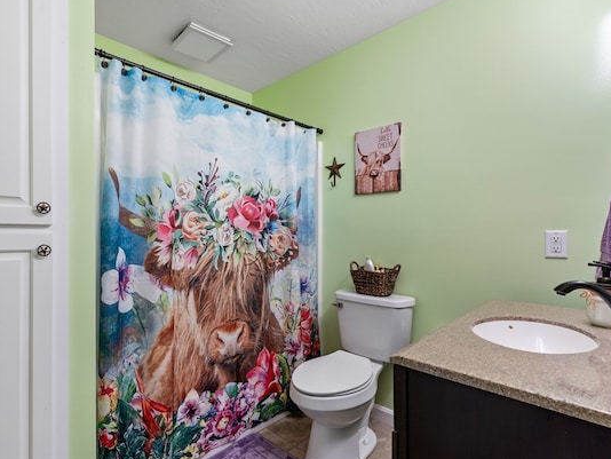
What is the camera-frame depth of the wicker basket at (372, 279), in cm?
169.4
